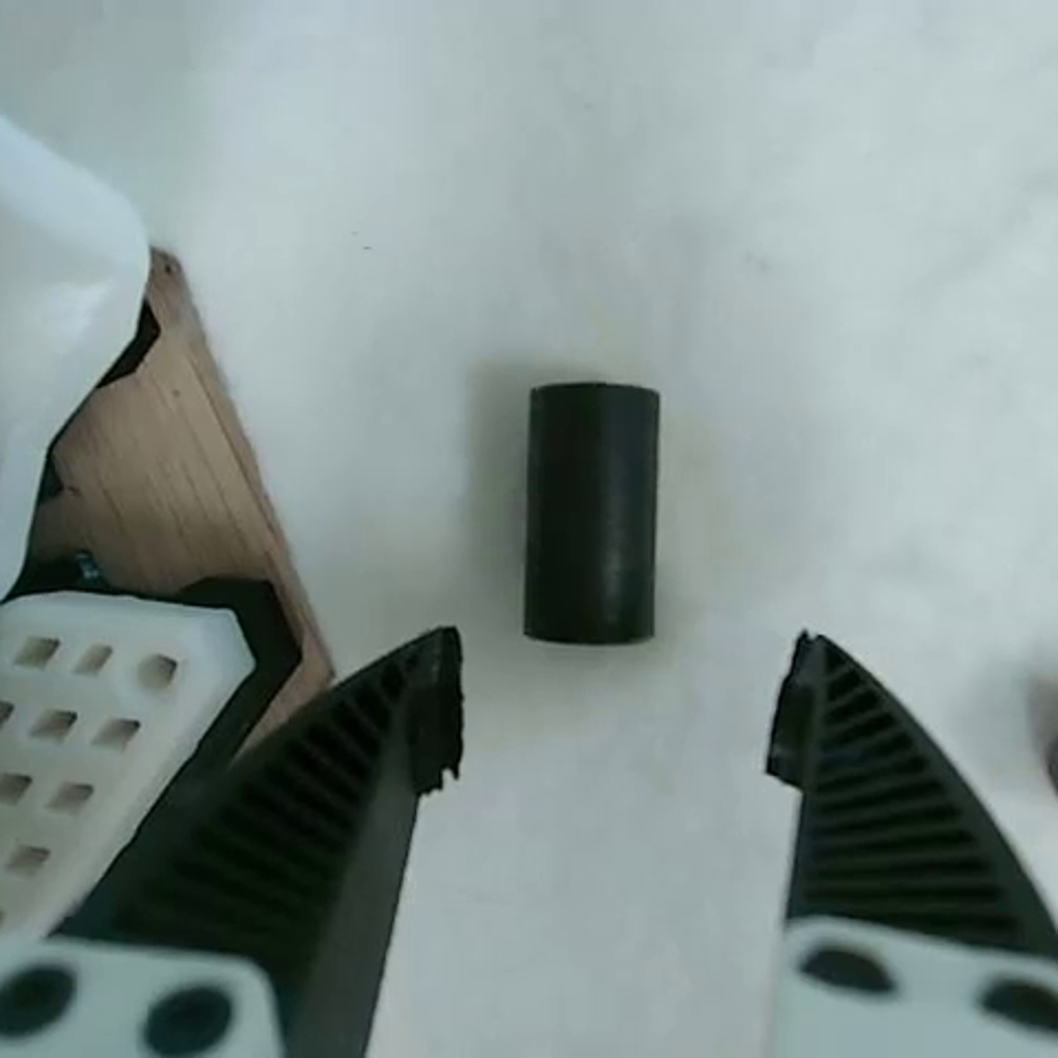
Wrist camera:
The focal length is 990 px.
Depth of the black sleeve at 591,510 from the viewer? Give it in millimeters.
It's about 135 millimeters away.
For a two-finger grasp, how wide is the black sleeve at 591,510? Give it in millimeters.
roughly 18 millimeters
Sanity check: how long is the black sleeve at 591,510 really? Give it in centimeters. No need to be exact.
About 4 centimeters.
